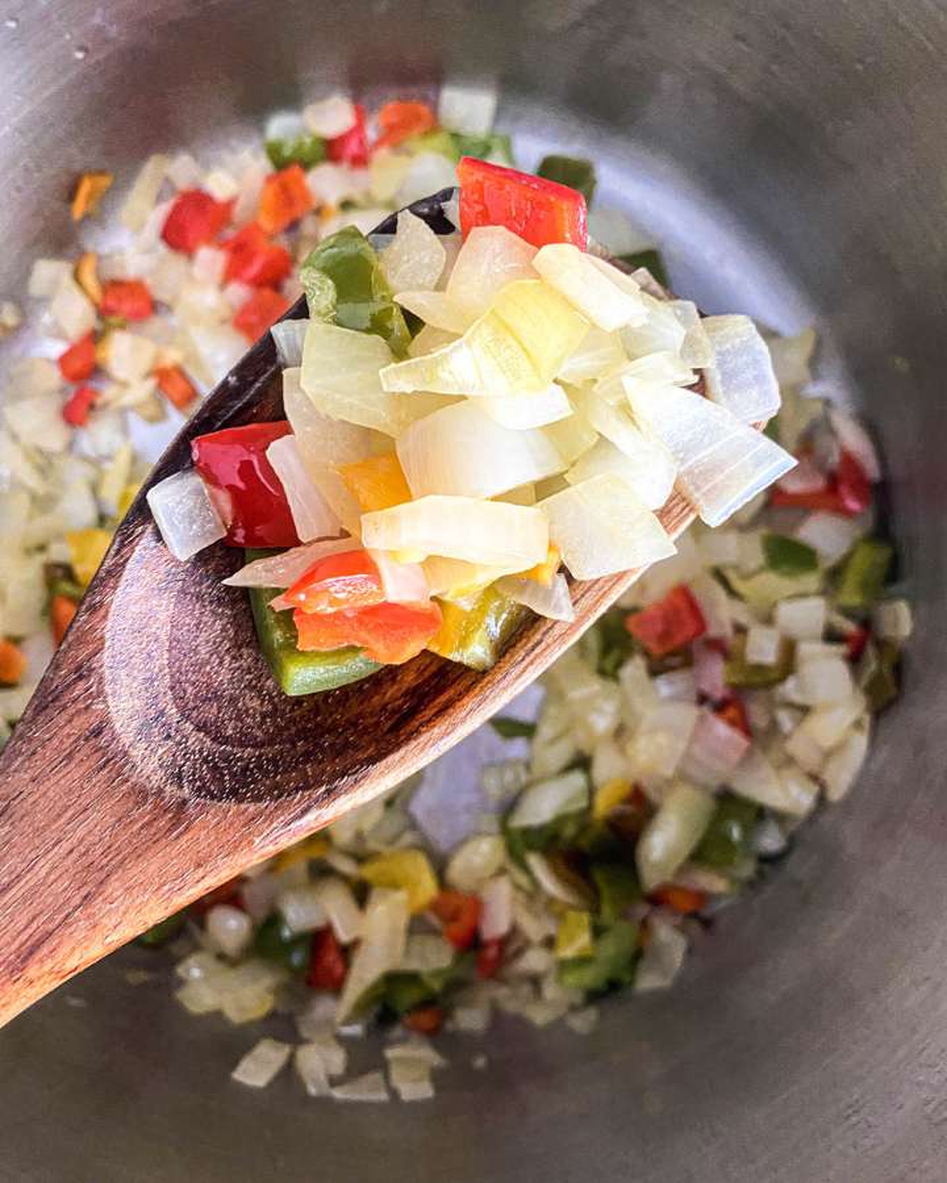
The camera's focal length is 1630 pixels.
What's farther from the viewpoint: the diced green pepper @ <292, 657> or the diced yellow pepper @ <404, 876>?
the diced yellow pepper
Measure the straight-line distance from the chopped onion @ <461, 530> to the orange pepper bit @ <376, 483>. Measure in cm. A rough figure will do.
1 centimeter
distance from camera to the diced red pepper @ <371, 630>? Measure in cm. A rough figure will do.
17 centimeters
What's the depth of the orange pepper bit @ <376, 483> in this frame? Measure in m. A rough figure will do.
0.17 meters
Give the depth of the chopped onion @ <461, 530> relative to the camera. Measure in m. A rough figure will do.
0.16 meters
